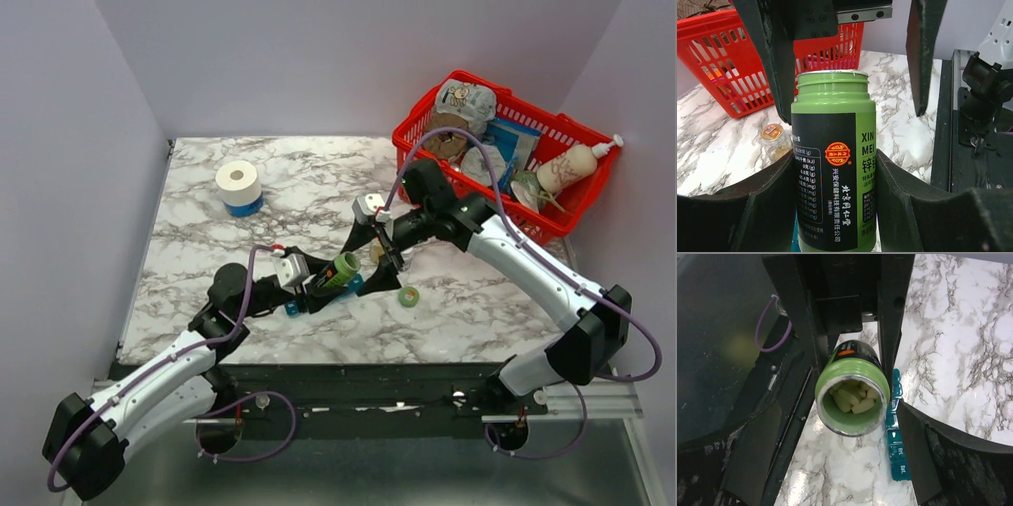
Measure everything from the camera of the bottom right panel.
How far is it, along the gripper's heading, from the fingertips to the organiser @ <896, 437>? Close to 0.076 m.
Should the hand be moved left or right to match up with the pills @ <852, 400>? Right, that's it.
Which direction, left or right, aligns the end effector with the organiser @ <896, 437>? Looks like right.
